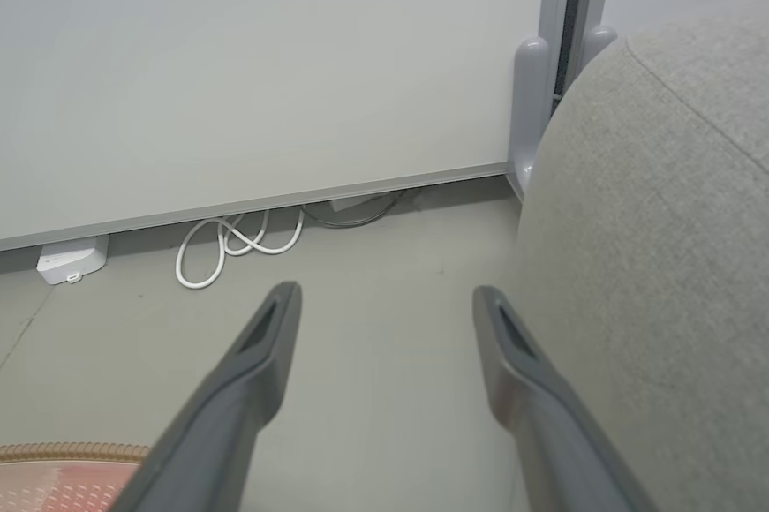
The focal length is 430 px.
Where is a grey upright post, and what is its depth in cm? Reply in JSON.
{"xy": [531, 102], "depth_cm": 53.7}
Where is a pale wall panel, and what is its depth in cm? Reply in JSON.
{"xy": [182, 76], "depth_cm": 48.7}
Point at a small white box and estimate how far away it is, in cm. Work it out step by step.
Position in the image: (71, 261)
Opposite edges: (37, 266), (106, 256)
Size in the image = sqrt((106 - 37)**2 + (266 - 256)**2) = 70 px
True size ~ 10.1 cm
Depth = focal length * true size / size in the image = 430 * 10.1 / 70 = 62.0 cm
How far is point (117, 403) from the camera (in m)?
0.499
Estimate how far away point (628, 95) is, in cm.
21.7
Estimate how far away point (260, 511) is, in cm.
40.1
